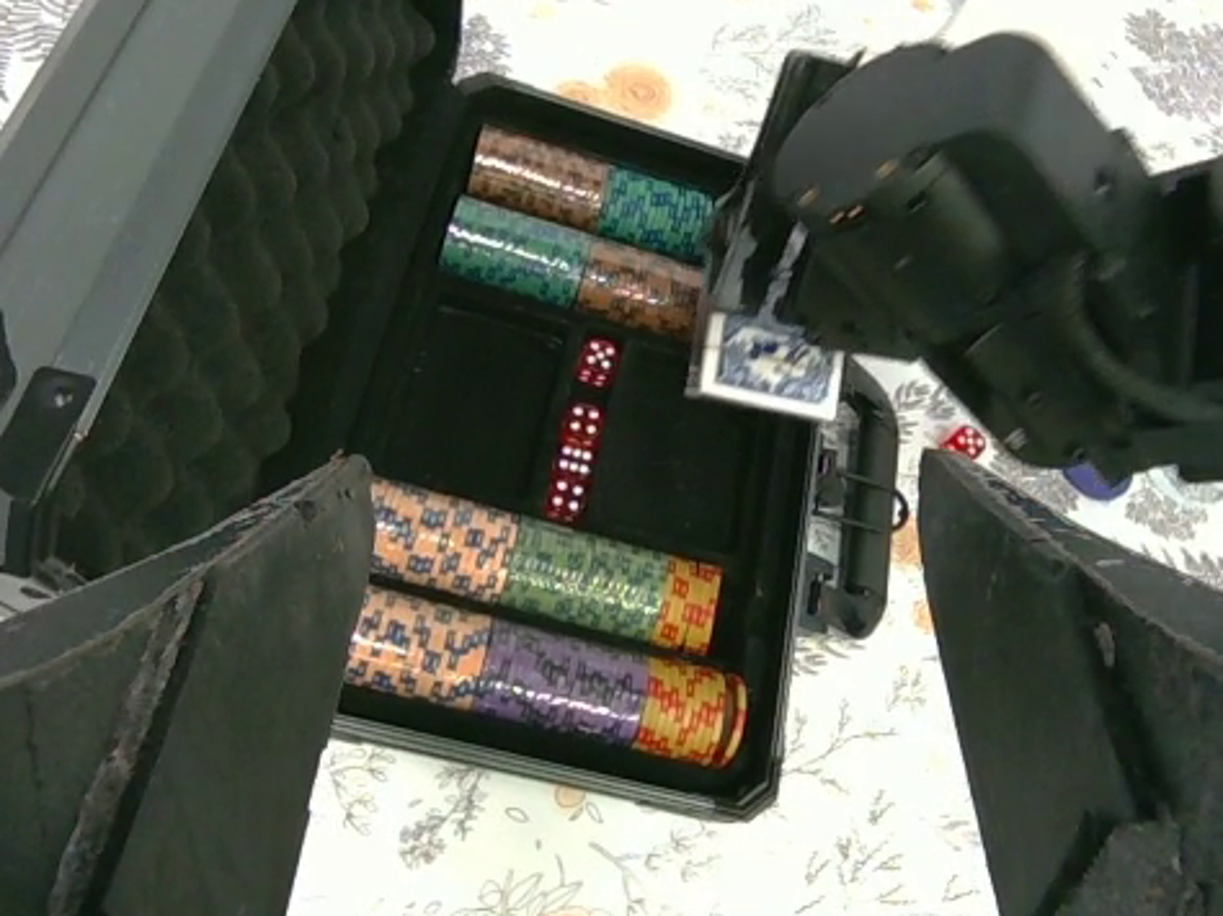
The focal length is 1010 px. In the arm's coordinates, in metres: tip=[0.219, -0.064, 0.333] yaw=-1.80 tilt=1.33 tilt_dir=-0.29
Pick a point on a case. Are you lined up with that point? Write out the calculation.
Case: pixel (179, 300)
Spot straight below the gripper: (463, 711)
Error right in the picture ≈ -0.099 m
Error up in the picture ≈ 0.087 m
Picture right, in the arm's axes = (cos(yaw), sin(yaw)) = (cos(-1.80), sin(-1.80)) = (-0.227, -0.974)
Picture up, in the arm's axes = (-sin(yaw), cos(yaw)) = (0.974, -0.227)
Move = error right × picture right + error up × picture up = -0.099 × (-0.227, -0.974) + 0.087 × (0.974, -0.227) = (0.107, 0.077) m
Target = tip + move = (0.219, -0.064) + (0.107, 0.077) = (0.326, 0.013) m
Distance to move = √(0.107² + 0.077²) = 0.132 m
Lined up (within 0.02 m)? 0.132 ≥ 0.02, so no
